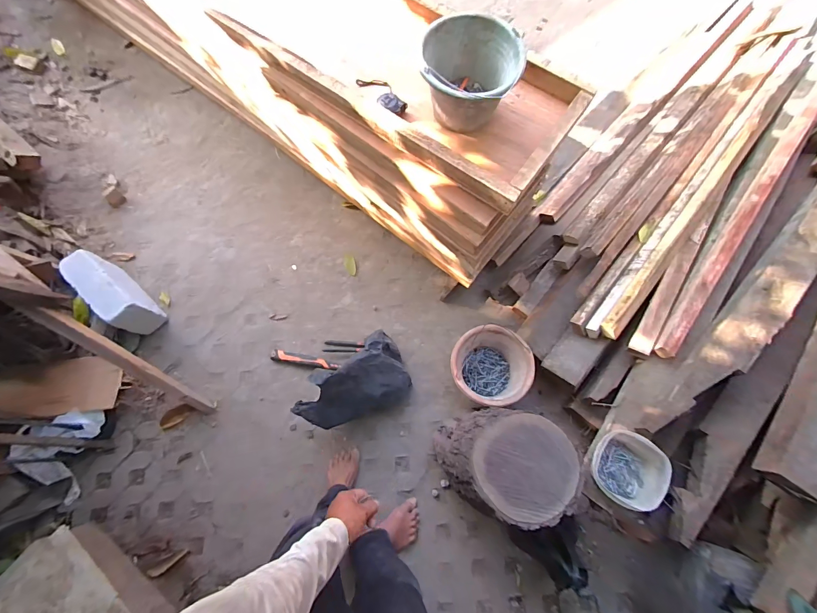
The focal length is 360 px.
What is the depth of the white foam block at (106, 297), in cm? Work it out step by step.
Edge pixels: (71, 253), (151, 333)
Actual size ≈ 38.2 cm
Size in the image = √((151 - 71)² + (333 - 253)²) = 113 px
Distance = focal length × actual size / size in the image = 360 × 38.2 / 113 = 121.7 cm
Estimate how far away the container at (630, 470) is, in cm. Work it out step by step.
Edge pixels: (593, 451), (668, 489)
Actual size ≈ 21.6 cm
Size in the image = √((668 - 593)² + (489 - 451)²) = 84 px
Distance = focal length × actual size / size in the image = 360 × 21.6 / 84 = 92.6 cm
